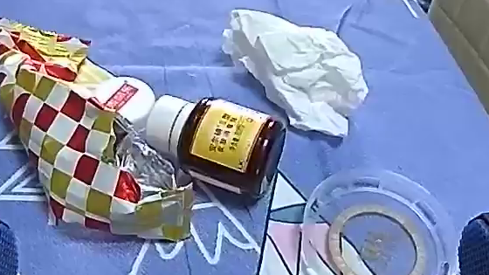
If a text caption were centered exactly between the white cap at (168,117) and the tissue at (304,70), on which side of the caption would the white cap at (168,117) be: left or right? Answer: left
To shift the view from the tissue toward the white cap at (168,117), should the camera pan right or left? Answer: left
